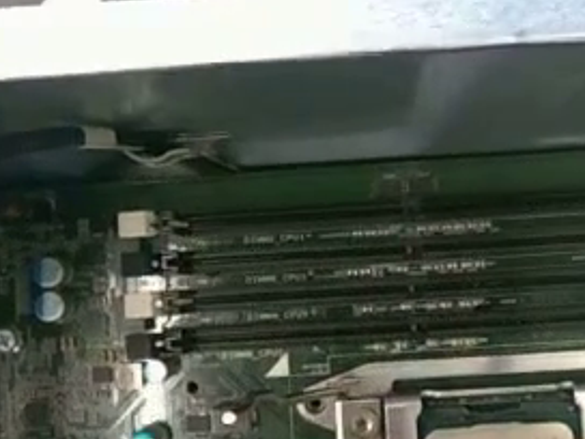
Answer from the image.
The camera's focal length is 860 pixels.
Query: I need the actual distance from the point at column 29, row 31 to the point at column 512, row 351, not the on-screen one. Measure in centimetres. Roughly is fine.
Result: Close to 17 centimetres.
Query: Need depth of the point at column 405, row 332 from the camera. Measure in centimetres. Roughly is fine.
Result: Around 22 centimetres.
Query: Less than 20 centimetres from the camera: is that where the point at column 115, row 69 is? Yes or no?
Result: Yes.
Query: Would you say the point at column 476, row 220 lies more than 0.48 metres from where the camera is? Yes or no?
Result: No.
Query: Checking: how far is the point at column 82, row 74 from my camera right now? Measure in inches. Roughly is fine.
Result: Depth: 3 inches.
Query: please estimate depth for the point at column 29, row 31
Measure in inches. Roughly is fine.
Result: Looks like 3 inches.
